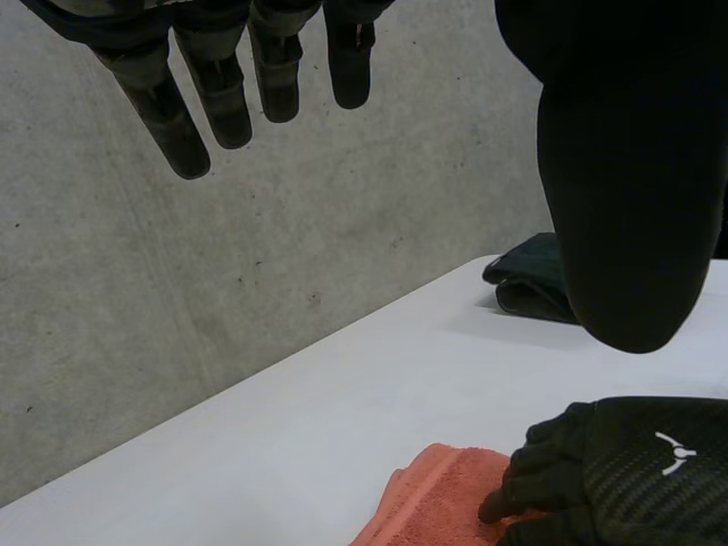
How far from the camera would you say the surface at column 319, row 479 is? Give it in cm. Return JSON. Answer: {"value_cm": 43.4}
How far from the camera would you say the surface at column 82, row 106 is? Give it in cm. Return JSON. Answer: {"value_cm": 56.4}
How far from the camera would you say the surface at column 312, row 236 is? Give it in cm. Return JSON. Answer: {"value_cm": 77.0}
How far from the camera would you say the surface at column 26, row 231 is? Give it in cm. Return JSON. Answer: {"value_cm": 54.2}
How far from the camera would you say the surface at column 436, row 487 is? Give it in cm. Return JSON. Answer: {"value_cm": 34.3}
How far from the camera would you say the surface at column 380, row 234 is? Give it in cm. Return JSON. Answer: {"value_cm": 85.5}
